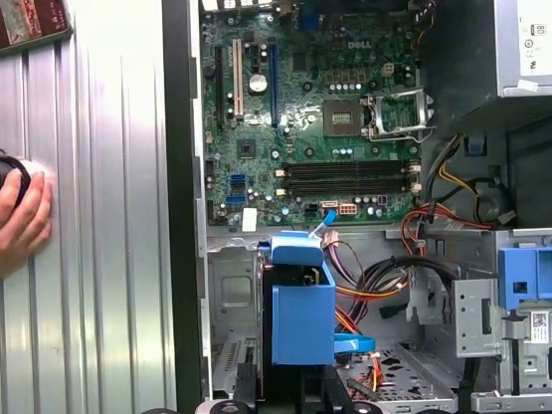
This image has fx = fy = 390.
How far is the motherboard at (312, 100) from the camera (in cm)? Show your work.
True span ≈ 23.2 cm
Opposite edges: (310, 17), (315, 221)
Span in the image = √((315 - 310)² + (221 - 17)²) = 204 px
Distance = focal length × true span / span in the image = 390 × 23.2 / 204 = 44.4 cm
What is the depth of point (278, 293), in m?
0.124
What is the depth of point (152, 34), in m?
0.469
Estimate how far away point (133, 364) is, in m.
0.472
